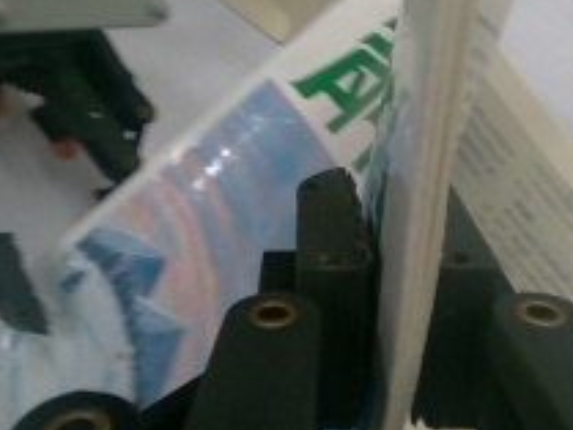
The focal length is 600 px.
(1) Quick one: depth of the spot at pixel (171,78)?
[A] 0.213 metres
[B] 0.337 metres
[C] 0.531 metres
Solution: B
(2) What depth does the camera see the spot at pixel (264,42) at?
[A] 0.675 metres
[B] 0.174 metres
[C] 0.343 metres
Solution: C
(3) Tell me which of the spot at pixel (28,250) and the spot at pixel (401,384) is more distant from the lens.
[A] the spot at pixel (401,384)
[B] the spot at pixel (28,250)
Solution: B
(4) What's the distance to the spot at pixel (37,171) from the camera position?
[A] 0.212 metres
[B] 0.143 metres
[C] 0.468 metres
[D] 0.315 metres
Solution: D
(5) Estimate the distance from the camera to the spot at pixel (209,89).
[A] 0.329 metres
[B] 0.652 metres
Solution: A
